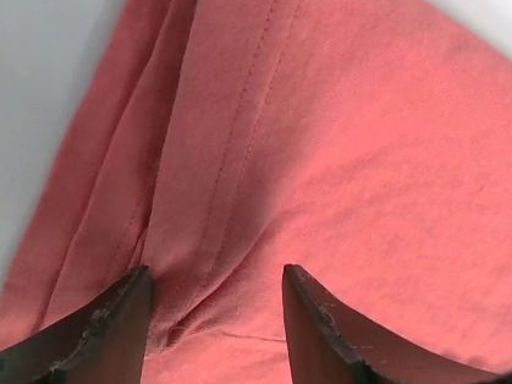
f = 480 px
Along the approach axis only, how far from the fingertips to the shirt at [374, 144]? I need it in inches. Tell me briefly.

1.6 inches.

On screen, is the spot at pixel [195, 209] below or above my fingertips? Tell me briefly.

The spot at pixel [195, 209] appears above the fingertips in the photo.

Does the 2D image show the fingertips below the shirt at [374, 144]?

Yes.

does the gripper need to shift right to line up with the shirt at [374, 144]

yes

